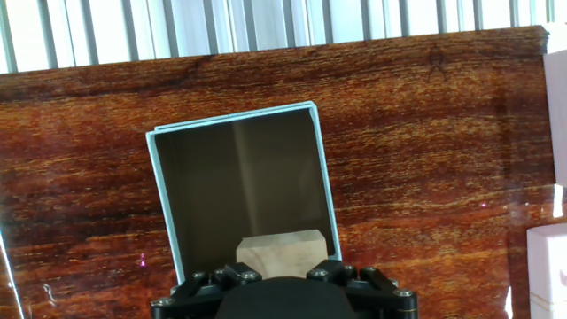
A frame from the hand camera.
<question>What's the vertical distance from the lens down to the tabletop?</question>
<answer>approx. 42.8 centimeters</answer>
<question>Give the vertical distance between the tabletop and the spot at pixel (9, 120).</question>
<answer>approx. 0.0 centimeters</answer>
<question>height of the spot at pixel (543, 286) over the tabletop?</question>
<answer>approx. 2.3 centimeters</answer>
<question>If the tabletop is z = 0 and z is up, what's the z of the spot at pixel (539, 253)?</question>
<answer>approx. 1.9 centimeters</answer>
